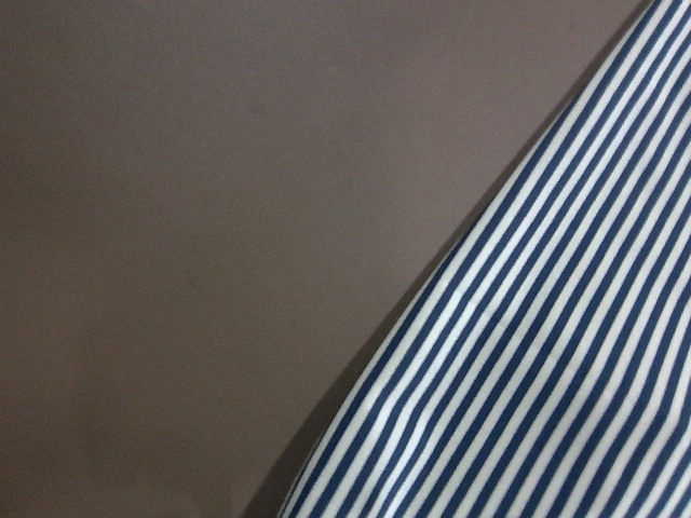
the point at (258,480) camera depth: 16 cm
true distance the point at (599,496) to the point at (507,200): 10 cm
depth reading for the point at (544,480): 16 cm
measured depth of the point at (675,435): 16 cm
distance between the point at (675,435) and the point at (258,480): 14 cm
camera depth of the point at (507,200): 18 cm
